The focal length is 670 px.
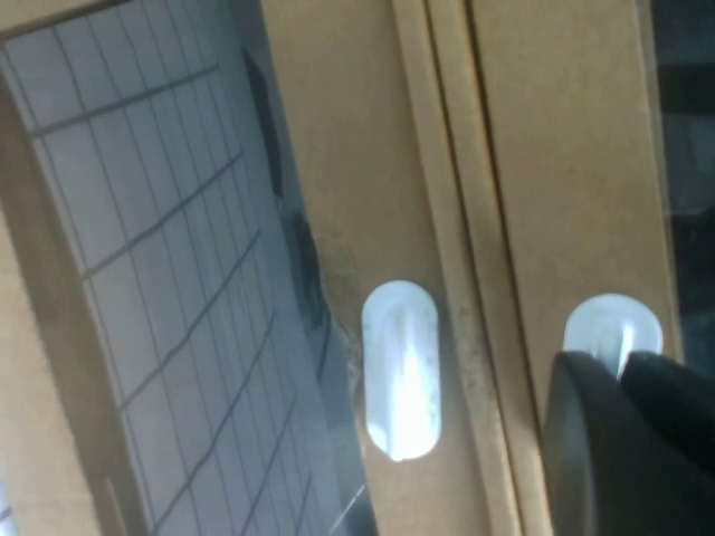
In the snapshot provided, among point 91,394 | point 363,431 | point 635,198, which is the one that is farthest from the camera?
point 91,394

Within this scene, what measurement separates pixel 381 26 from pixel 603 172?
1.91 inches

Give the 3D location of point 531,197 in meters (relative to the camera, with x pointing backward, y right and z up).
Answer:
(-0.126, 0.034, 0.015)

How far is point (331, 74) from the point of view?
13.1cm

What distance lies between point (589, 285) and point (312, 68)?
67 mm

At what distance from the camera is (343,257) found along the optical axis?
0.14 metres

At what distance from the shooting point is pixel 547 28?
117 mm

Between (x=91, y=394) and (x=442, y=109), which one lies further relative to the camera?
(x=91, y=394)

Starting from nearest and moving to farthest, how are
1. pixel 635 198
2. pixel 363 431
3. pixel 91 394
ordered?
1. pixel 635 198
2. pixel 363 431
3. pixel 91 394

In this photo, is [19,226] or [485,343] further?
[19,226]

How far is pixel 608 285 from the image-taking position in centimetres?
12.6

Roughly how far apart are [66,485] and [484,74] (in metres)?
0.14

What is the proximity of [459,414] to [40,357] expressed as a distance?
0.10 meters

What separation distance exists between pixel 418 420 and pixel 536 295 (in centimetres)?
3.7

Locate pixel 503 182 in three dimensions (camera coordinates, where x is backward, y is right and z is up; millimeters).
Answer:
(-126, 29, 17)

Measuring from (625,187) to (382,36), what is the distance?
5.2 centimetres

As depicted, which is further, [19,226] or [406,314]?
[19,226]

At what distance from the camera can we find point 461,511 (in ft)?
0.49

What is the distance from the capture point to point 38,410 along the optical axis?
0.17m

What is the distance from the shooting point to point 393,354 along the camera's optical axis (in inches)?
5.54

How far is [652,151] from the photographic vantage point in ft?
0.39

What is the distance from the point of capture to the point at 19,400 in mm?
174

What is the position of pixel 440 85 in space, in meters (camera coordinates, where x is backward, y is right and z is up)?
(-0.126, 0.017, 0.035)
